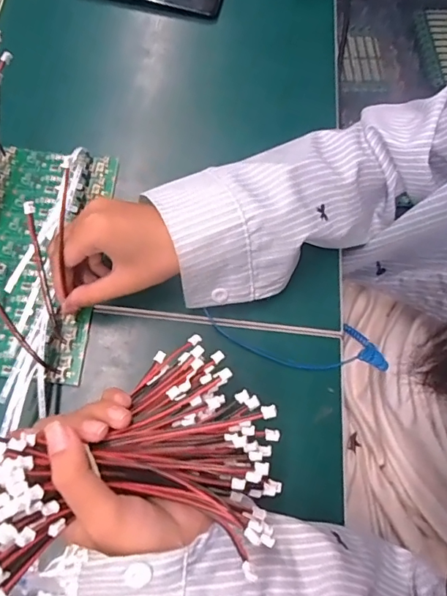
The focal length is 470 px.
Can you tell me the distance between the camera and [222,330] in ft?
1.238

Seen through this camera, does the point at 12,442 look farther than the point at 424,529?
No

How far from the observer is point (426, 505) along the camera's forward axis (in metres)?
0.433

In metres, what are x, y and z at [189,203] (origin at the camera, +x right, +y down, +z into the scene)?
(-0.025, -0.067, 0.328)

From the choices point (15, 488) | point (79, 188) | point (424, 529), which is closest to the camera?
point (15, 488)

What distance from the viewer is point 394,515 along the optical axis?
0.448 m

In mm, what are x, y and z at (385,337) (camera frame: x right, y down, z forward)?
(153, 36, 476)

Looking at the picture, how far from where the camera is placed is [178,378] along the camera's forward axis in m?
0.278

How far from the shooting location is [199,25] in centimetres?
46.0

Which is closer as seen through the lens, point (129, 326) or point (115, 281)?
point (115, 281)

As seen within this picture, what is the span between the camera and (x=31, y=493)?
0.220m

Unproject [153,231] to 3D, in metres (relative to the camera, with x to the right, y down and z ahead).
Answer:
(-0.047, -0.045, 0.310)

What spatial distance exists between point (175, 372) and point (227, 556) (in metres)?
0.101

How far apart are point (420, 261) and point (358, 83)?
0.580m

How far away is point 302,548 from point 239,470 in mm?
81

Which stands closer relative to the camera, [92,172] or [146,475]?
[146,475]

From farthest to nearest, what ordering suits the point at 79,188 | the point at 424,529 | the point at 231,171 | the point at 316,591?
the point at 424,529, the point at 79,188, the point at 231,171, the point at 316,591

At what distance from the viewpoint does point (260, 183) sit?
13.38 inches

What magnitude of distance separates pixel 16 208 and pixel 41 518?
0.253 meters

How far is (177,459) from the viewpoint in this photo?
258 millimetres

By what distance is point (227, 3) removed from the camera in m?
0.466

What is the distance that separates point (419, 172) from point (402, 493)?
27.5 centimetres
